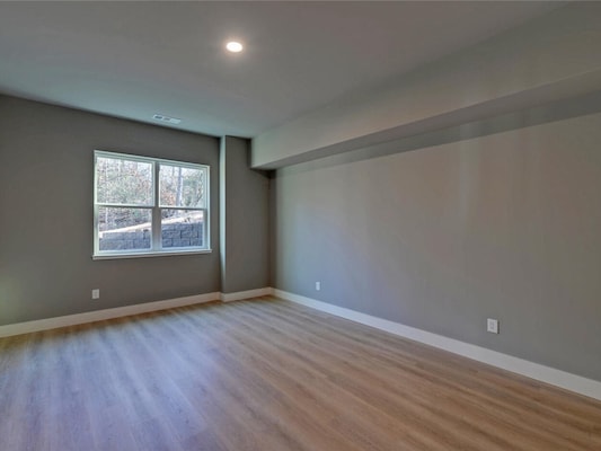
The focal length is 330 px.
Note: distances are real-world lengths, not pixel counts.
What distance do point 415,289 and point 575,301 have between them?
137 cm

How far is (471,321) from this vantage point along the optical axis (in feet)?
11.0

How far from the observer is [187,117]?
445 centimetres

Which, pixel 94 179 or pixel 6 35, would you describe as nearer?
pixel 6 35

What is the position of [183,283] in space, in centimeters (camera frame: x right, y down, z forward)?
(-187, 92, 514)

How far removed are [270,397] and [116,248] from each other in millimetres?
3265

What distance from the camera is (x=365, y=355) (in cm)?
333

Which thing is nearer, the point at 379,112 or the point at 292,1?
the point at 292,1

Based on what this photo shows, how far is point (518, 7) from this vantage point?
2.34m

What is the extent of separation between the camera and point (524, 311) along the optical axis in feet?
9.90

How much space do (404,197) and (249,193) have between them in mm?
2759

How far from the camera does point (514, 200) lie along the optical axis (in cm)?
308

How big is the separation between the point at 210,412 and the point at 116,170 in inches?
143

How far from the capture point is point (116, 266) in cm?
448

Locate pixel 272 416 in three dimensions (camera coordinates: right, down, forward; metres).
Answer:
(-0.20, 1.30, 2.25)

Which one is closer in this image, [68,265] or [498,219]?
[498,219]

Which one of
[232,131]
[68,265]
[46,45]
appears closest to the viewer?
[46,45]

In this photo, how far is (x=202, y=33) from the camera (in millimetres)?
2519

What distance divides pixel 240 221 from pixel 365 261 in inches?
91.0

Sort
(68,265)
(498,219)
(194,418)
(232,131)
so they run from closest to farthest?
(194,418) < (498,219) < (68,265) < (232,131)

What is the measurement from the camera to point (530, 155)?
2982 millimetres

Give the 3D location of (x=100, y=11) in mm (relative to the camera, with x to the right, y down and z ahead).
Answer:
(-1384, -1478, 2210)

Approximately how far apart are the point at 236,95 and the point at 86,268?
2973mm
